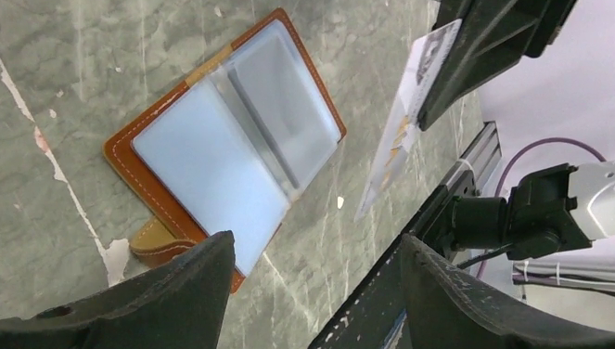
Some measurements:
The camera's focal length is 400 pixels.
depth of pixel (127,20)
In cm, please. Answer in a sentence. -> Pixel (127,20) appears at a camera distance of 19.8 centimetres.
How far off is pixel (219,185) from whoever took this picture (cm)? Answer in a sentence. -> Measured from the camera, pixel (219,185) is 21.8 centimetres away.
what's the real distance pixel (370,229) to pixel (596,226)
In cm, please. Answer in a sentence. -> distance from pixel (370,229) to pixel (596,226) is roughly 21.9 centimetres
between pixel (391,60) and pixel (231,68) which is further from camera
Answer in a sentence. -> In terms of distance to the camera, between pixel (391,60) and pixel (231,68) the larger belongs to pixel (391,60).
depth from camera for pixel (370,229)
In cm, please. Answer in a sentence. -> The picture puts pixel (370,229) at a depth of 35.2 centimetres.
